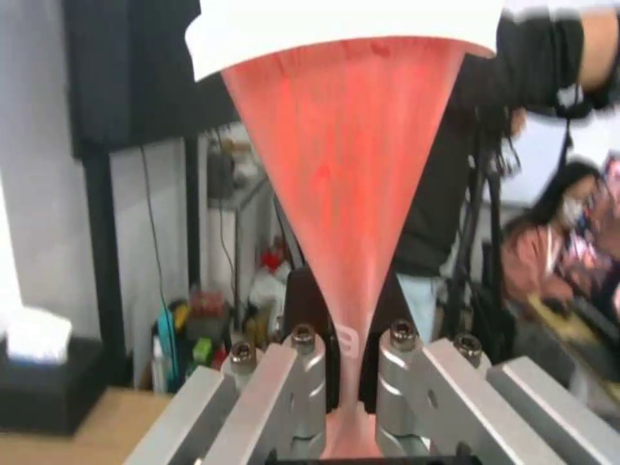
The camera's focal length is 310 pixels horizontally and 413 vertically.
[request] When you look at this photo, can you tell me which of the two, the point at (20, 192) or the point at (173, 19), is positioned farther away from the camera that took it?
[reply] point at (173, 19)
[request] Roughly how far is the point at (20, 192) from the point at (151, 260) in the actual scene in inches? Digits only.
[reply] 18.9
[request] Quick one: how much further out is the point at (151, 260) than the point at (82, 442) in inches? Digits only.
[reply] 19.8
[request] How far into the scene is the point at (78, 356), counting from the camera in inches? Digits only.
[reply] 24.5
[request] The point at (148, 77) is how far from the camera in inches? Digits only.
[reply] 26.7
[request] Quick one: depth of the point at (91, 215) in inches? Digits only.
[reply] 28.7
